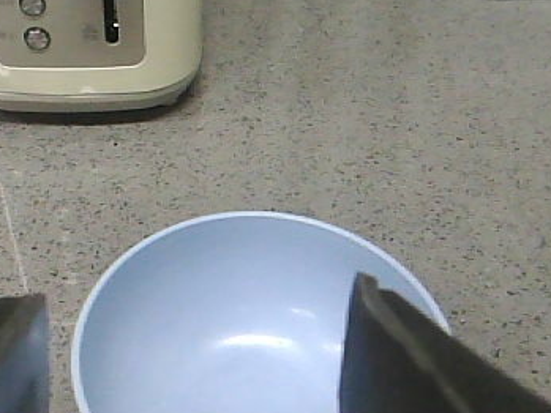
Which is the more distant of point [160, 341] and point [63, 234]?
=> point [63, 234]
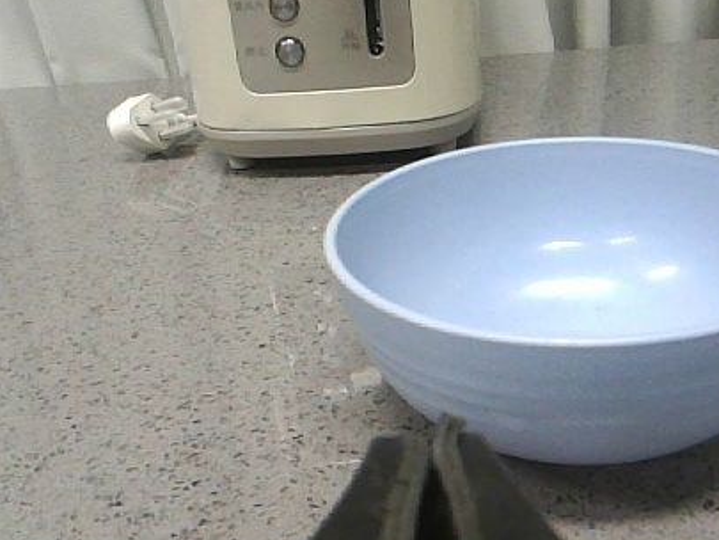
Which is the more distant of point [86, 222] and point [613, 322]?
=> point [86, 222]
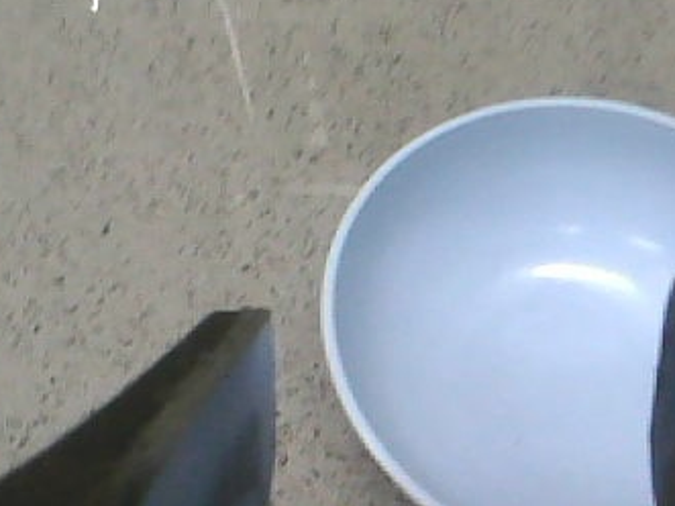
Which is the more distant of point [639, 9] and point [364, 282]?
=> point [639, 9]
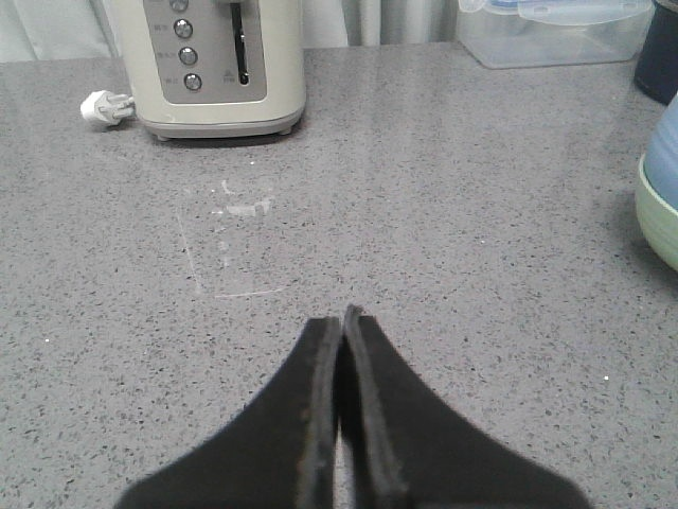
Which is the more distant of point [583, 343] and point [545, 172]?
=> point [545, 172]
